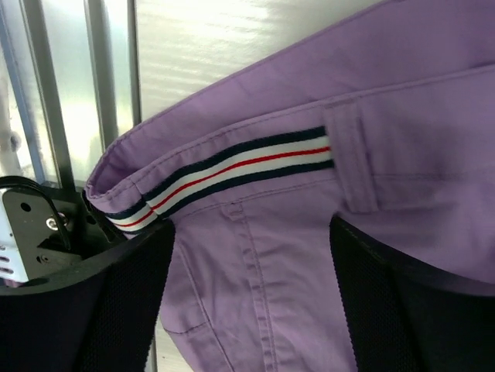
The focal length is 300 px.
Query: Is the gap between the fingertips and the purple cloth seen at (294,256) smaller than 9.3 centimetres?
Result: yes
